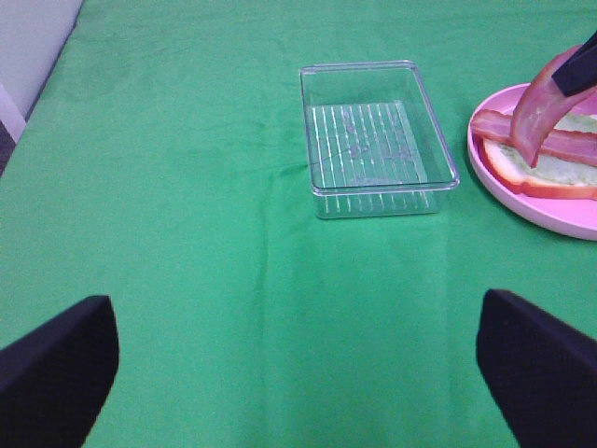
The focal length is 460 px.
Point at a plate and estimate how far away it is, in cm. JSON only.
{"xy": [566, 217], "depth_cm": 43.9}
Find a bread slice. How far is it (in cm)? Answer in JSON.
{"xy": [556, 177], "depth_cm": 44.3}
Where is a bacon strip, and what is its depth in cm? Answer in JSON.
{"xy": [544, 105], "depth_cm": 41.3}
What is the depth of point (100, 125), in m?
0.54
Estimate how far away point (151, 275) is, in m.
0.41
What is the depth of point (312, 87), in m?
0.54
